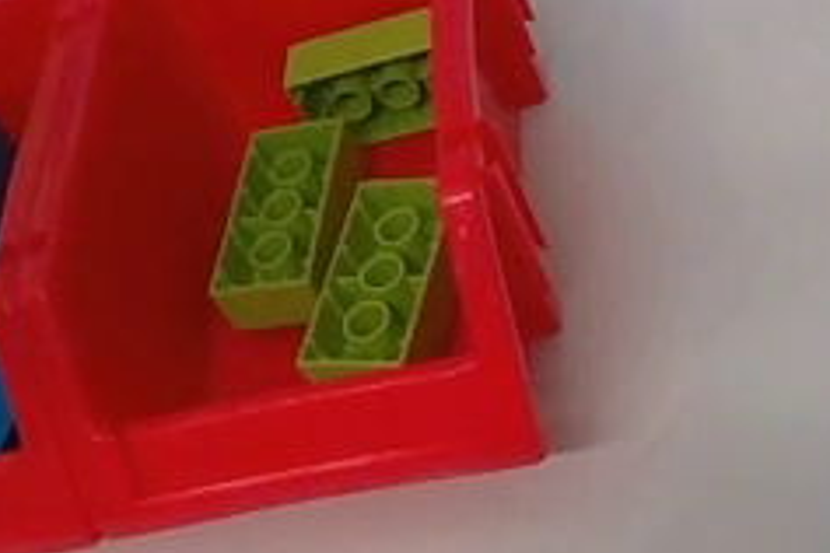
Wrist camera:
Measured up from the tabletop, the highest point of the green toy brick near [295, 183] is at 2.7 cm.
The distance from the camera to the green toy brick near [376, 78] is 42.2 cm.
